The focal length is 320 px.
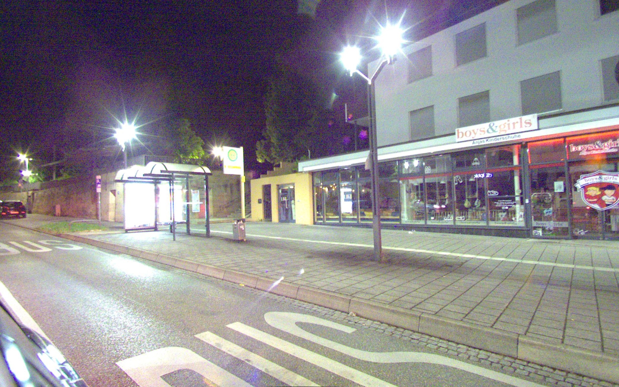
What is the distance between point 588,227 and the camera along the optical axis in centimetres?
1119

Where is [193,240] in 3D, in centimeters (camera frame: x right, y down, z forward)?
(-400, 169, 1162)

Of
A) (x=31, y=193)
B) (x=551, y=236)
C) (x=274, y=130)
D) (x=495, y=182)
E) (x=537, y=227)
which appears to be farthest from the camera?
(x=31, y=193)

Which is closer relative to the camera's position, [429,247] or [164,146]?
[429,247]

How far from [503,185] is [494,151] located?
11.3 m

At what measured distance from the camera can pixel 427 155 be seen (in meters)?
12.4

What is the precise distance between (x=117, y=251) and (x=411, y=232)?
10.4 m

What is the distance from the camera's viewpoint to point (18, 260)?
27.3 ft

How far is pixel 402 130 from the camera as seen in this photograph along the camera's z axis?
17074 millimetres

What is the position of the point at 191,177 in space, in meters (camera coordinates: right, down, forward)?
(-4.74, -0.62, 13.53)

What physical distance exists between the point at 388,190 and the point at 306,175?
5.83m

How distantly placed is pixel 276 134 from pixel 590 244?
25166 mm

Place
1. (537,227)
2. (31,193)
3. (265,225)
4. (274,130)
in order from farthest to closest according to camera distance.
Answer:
(31,193), (274,130), (265,225), (537,227)

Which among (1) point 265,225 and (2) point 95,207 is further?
(2) point 95,207

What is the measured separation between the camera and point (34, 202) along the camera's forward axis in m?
35.0

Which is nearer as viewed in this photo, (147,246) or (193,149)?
(147,246)

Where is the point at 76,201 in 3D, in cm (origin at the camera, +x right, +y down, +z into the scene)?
(-1932, 72, 2719)

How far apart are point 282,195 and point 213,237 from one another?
7.05 m

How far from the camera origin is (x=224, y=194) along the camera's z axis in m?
24.2

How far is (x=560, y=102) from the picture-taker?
12.1 meters

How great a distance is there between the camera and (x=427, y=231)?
12.4m

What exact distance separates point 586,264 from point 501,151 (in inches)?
241

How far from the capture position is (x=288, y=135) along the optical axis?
1228 inches
